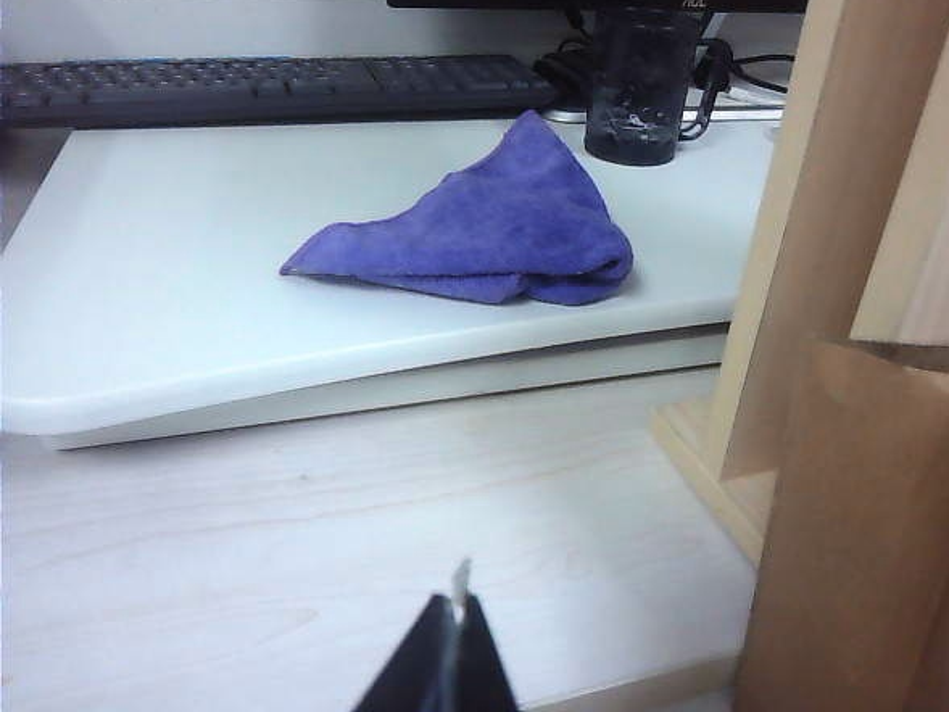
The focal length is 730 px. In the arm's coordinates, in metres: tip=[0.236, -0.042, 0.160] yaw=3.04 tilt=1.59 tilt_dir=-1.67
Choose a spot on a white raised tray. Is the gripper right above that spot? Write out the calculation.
White raised tray: at (145, 277)
Spot straight below the gripper: below the picture
Offset right in the picture ≈ -0.174 m
Offset up in the picture ≈ 0.261 m
Picture right, in the arm's axes = (cos(yaw), sin(yaw)) = (cos(3.04), sin(3.04)) = (-0.995, 0.101)
Picture up, in the arm's axes = (-sin(yaw), cos(yaw)) = (-0.101, -0.995)
Move = offset right * picture right + offset up * picture up = -0.174 * (-0.995, 0.101) + 0.261 * (-0.101, -0.995) = (0.147, -0.277) m
Goal = tip + move = (0.236, -0.042) + (0.147, -0.277) = (0.383, -0.319) m
Length of the move = sqrt(0.147^2 + (-0.277)^2) = 0.314 m
Lined up (within 0.02 m)? 0.314 >= 0.02, so no
